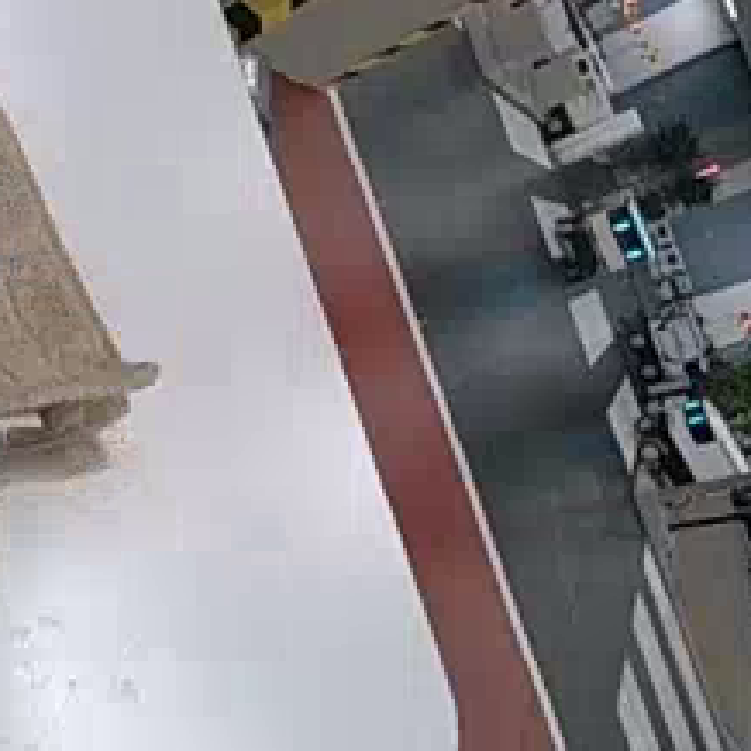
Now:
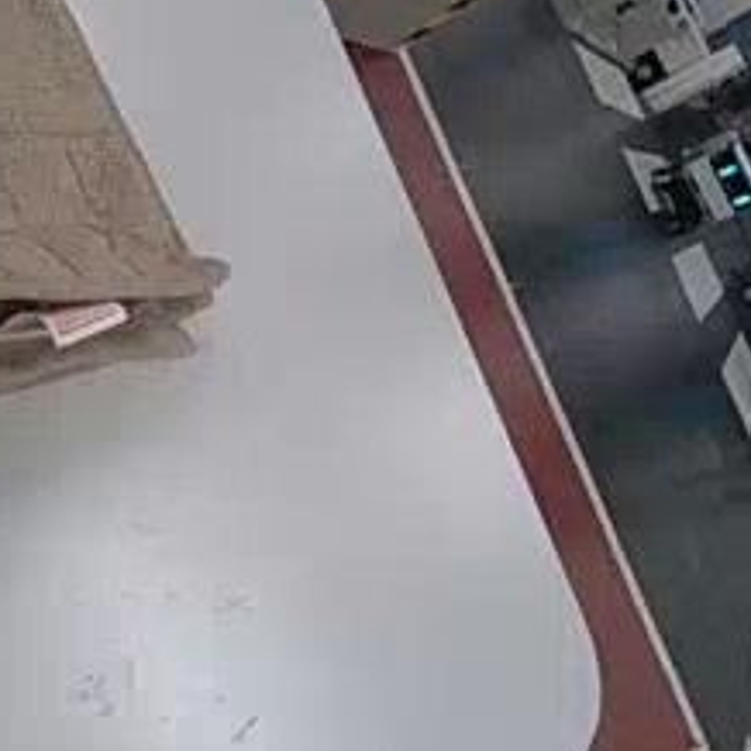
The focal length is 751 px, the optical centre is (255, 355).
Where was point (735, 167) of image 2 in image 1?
[629, 223]
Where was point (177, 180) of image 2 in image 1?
[97, 280]
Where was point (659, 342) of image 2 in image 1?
[553, 383]
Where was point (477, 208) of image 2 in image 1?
[392, 244]
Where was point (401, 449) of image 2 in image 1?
[287, 525]
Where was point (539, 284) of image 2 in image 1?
[446, 321]
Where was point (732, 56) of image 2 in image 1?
[631, 119]
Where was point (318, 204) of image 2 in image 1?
[227, 295]
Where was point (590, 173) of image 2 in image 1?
[500, 218]
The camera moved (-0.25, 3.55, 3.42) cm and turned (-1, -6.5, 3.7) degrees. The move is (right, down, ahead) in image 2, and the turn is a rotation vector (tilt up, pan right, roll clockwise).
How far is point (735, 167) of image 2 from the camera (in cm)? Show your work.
Same point in image 1: (629, 223)
Lens distortion: small
With the camera's turn undone = (629, 223) rotated by (1, 6.5, -3.7) degrees = (733, 172)
Shift in y = 172 - 167 = 5 px, too small to triangulate
Estimated depth ≈ 566.0 cm
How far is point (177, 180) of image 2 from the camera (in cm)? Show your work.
Same point in image 1: (97, 280)
Lens distortion: small
With the camera's turn undone = (97, 280) rotated by (1, 6.5, -3.7) degrees = (179, 276)
Shift in y = 276 - 180 = 96 px
Pixels from centre = 276 - 355 = -79 px
Depth = (focal length × move down - pixels from centre × move ahead) / shift = (751 × 3.55 - (-79) × 3.42) / 96 = (2666.05 - (-270.18)) / 96 = 2936.23 / 96 = 30.6 cm
